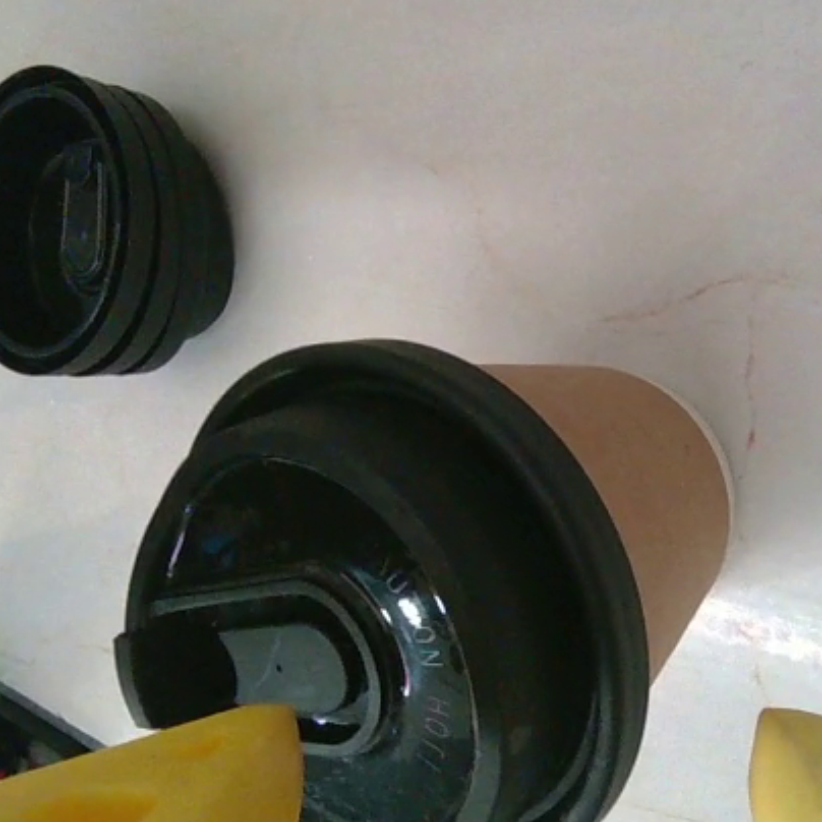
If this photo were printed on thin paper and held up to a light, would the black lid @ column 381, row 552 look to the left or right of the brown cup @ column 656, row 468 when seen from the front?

left

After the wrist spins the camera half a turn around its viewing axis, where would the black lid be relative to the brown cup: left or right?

right

